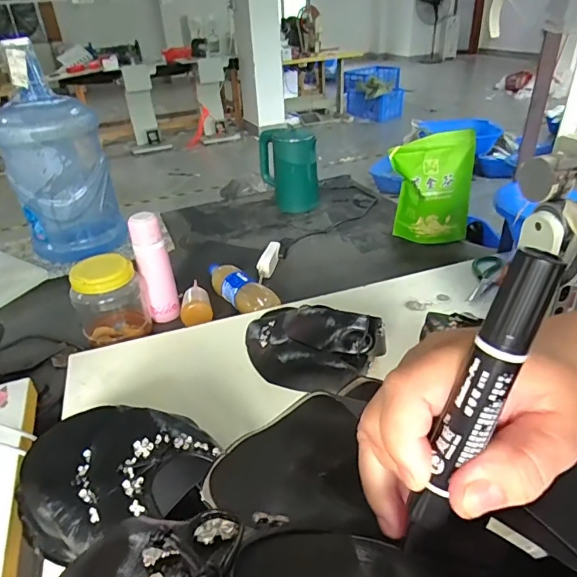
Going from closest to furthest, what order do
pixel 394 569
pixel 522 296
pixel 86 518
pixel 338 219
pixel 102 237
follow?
pixel 522 296 < pixel 394 569 < pixel 86 518 < pixel 102 237 < pixel 338 219

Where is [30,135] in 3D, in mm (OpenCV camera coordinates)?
(-546, -324, 977)

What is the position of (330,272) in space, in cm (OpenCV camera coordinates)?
(10.2, -3.8, 113.1)

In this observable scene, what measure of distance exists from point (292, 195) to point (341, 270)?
1.165 feet

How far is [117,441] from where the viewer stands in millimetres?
520

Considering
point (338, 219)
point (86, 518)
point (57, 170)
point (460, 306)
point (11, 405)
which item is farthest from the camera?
point (338, 219)

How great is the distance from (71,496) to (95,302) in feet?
1.443

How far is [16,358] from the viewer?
0.857 metres

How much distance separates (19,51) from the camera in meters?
0.981

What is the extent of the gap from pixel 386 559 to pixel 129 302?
0.802 metres

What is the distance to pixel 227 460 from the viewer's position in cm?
31.1

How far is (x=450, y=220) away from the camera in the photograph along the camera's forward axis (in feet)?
3.782

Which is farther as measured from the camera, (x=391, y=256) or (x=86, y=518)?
(x=391, y=256)

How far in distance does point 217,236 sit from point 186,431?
2.730ft

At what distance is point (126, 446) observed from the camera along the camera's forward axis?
51.2 cm

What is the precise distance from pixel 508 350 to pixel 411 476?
0.060 m

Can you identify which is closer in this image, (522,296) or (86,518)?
(522,296)

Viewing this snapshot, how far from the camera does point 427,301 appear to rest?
0.883 meters

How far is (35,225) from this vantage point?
1.126 m

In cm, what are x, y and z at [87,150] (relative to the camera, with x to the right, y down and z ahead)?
(-47.6, -32.6, 109.4)

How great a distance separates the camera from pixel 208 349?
2.648 ft

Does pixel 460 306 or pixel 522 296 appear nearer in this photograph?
pixel 522 296

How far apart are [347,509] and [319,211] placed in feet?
3.938
